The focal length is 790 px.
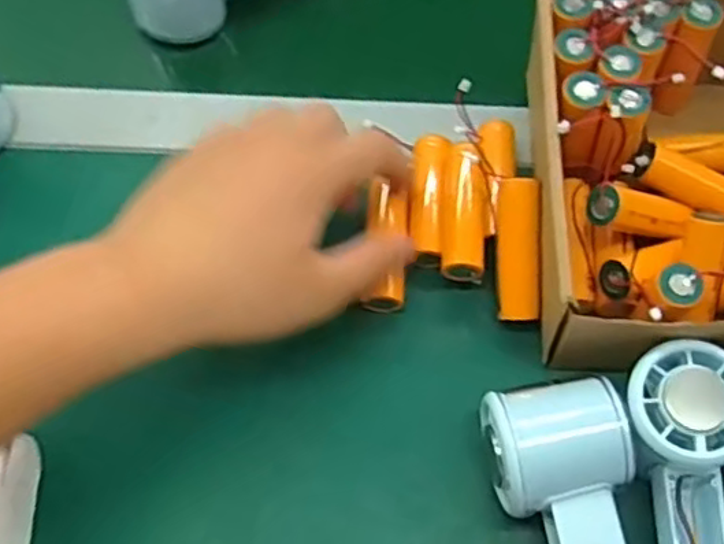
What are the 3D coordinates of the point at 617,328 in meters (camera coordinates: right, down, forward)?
(0.119, 0.026, 0.358)

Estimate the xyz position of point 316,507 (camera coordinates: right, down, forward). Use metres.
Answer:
(-0.022, 0.116, 0.387)

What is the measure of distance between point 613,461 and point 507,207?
137 millimetres

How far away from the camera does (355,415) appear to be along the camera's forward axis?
0.409 meters

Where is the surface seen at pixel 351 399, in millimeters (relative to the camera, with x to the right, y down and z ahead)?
(-5, 67, 413)

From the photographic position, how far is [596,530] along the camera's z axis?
0.333m

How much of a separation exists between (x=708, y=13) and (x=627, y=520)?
0.259 meters

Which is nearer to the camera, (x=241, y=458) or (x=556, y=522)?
(x=556, y=522)

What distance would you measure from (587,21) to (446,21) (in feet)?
2.709

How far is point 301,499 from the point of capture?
39.0 cm

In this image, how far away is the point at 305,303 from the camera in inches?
14.16

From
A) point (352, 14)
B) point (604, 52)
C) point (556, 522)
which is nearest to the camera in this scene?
point (556, 522)

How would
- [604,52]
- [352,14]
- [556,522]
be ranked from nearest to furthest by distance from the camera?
[556,522] < [604,52] < [352,14]

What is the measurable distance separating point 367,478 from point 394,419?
3.3 centimetres

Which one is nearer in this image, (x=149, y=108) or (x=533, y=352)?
(x=533, y=352)

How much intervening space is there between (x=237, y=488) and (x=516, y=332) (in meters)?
0.162

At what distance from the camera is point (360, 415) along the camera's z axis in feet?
1.340

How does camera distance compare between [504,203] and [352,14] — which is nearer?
[504,203]

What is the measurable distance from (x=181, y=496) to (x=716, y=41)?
14.68 inches

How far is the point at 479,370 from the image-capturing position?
1.340 feet

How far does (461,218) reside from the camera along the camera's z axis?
414 millimetres

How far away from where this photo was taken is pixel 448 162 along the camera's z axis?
43.3 centimetres

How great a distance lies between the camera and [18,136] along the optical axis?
48.0cm
